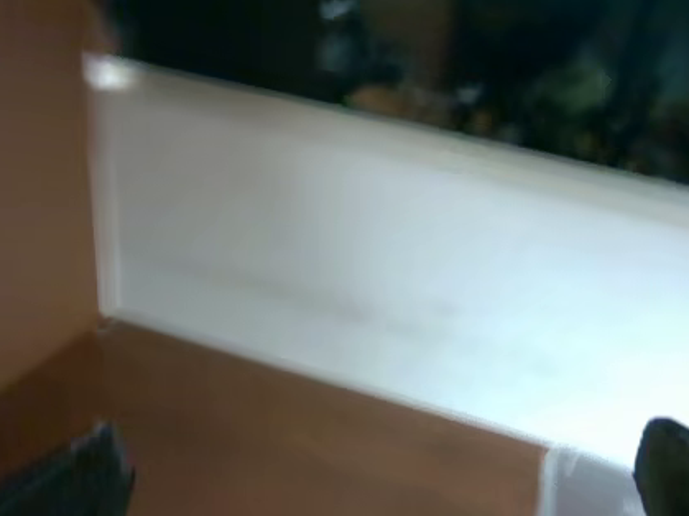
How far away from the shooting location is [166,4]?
0.65 m

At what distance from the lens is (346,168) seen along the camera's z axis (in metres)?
0.69

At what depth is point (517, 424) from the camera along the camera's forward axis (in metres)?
0.75

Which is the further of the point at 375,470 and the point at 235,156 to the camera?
the point at 235,156

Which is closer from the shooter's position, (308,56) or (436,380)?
(308,56)

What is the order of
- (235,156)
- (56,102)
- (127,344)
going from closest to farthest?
(56,102) → (235,156) → (127,344)

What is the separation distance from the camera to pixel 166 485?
0.60m

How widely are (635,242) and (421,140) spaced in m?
0.29

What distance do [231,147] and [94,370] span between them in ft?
1.17

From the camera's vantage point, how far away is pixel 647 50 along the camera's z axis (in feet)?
1.75

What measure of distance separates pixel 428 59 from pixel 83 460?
0.59m

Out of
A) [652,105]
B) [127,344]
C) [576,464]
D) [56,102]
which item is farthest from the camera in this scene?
[127,344]

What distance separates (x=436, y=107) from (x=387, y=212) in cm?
15.2

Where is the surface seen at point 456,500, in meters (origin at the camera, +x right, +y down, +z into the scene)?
(0.134, 0.289, 0.622)

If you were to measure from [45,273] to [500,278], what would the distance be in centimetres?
58.8

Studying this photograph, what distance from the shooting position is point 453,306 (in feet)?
2.39

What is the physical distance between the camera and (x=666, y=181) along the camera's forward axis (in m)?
0.57

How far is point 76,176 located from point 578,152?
2.049ft

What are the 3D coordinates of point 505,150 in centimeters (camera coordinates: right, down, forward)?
(19.0, -12.7, 61.5)

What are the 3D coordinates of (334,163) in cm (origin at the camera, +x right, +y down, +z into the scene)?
(-1.1, -12.2, 69.5)

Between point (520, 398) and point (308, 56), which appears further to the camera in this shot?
point (520, 398)

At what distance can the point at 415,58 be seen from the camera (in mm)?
603

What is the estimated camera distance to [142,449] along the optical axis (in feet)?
2.11
